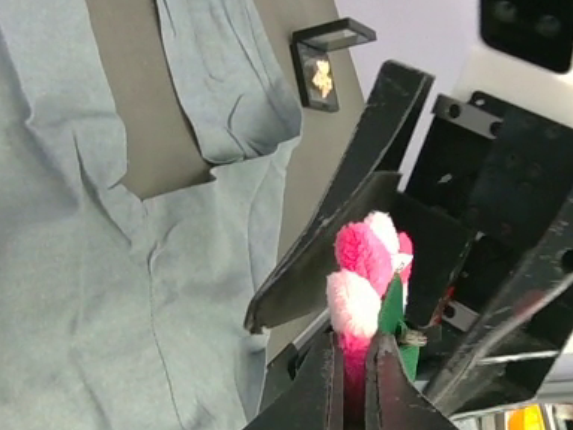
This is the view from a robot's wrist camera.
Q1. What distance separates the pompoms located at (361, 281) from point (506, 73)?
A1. 14.0 cm.

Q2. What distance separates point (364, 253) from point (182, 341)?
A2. 30.8 cm.

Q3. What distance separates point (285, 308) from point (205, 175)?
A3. 28.9 cm.

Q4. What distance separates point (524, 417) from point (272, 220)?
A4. 64.6 cm.

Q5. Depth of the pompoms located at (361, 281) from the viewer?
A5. 13.5 cm.

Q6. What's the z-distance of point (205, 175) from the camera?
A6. 49.1 cm.

